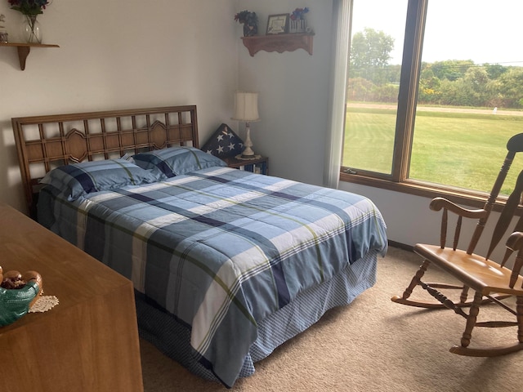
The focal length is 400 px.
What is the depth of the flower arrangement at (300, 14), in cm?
359.4
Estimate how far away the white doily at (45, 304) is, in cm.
112.0
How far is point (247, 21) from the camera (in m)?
3.877
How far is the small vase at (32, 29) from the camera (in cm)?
273.2
